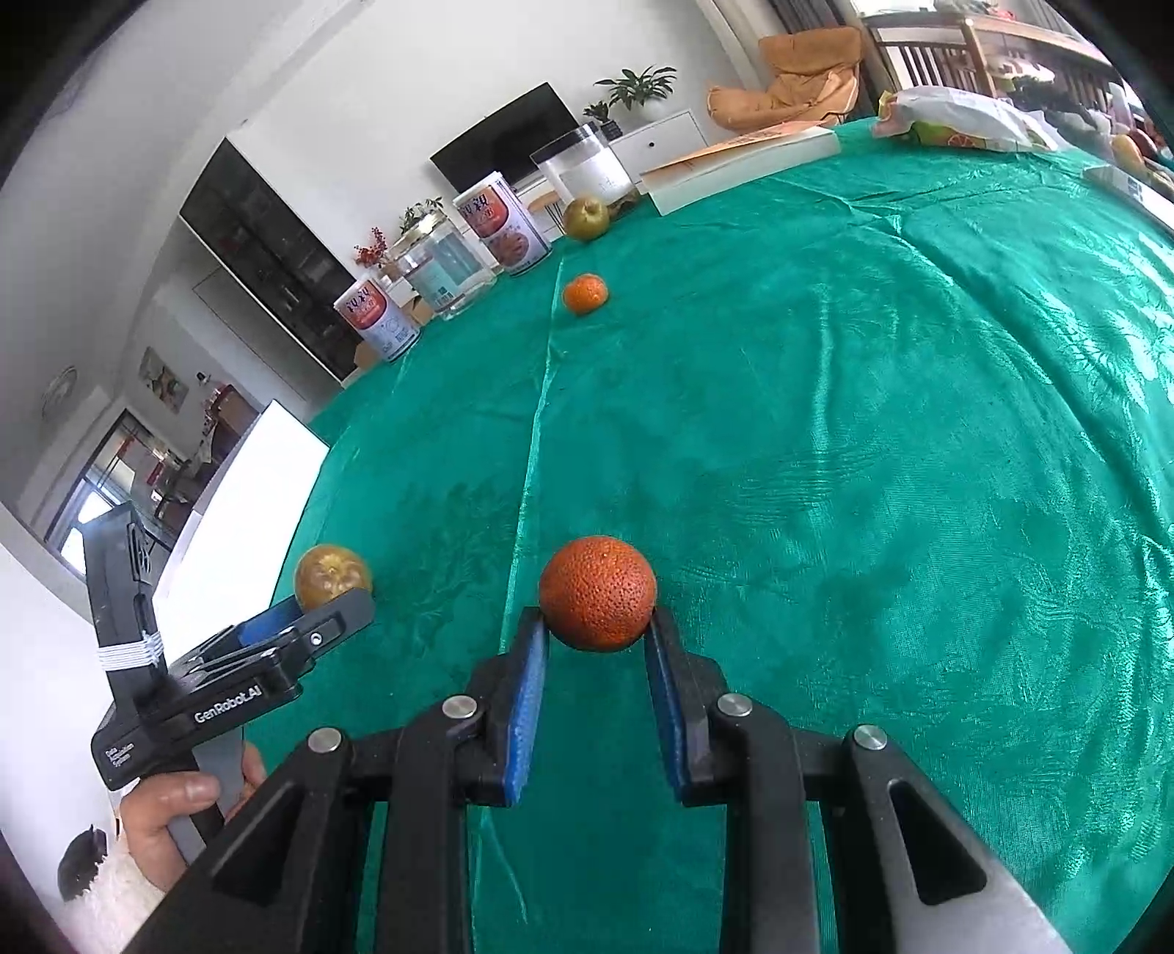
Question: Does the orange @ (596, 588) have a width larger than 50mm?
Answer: no

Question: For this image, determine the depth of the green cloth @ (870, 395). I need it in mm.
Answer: 142

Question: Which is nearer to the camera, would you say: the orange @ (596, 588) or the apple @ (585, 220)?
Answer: orange

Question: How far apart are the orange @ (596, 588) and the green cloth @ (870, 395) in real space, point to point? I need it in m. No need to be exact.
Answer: 0.12

